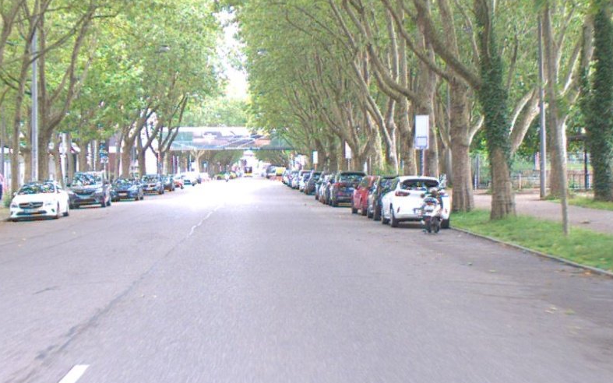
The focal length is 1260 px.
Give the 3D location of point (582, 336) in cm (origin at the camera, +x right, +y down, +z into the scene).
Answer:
(269, 135, 1237)

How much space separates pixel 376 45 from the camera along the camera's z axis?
60.9 metres

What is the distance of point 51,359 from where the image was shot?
33.4ft

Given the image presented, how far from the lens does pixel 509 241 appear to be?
2872 cm

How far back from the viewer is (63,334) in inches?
469

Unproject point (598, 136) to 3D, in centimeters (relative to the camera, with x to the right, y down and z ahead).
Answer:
(1192, -216, 5164)

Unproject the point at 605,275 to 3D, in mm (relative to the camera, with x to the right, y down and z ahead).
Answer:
(4762, 1286, 20193)

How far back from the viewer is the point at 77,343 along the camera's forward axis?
36.2 ft

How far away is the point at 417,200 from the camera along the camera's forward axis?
36542 millimetres

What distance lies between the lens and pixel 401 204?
3656cm

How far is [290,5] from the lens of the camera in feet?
237

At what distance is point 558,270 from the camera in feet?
69.6
